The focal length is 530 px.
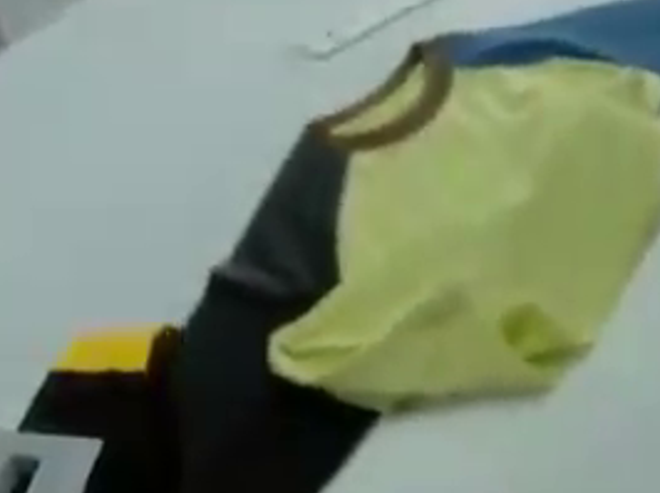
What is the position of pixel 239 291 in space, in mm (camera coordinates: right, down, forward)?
(-60, 30, 341)

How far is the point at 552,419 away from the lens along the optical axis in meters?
0.236

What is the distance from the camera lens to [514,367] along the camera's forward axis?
24.5cm

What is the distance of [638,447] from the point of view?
0.689 ft

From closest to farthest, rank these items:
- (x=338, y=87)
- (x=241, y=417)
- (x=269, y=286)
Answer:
(x=241, y=417) → (x=269, y=286) → (x=338, y=87)

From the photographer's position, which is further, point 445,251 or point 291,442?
point 445,251

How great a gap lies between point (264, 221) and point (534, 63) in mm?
249

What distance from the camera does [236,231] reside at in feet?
1.236

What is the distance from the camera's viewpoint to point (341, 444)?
264mm

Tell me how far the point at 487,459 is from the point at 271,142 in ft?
0.959

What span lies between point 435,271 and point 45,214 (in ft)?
1.240

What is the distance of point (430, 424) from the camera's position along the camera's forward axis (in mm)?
256

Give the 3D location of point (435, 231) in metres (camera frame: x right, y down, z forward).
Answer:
(0.065, -0.009, 0.322)

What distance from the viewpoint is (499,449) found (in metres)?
0.237

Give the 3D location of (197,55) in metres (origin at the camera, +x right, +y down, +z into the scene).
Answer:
(-0.159, -0.203, 0.561)

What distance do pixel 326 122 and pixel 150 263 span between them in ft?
0.588

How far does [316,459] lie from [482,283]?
13.6cm

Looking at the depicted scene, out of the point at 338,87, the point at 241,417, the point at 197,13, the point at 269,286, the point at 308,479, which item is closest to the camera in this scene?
the point at 308,479

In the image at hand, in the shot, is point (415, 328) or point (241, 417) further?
point (241, 417)

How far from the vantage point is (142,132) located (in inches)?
19.51

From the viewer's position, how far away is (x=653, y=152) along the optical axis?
0.862 feet

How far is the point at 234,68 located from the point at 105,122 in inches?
6.25

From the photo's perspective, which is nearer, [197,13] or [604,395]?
[604,395]
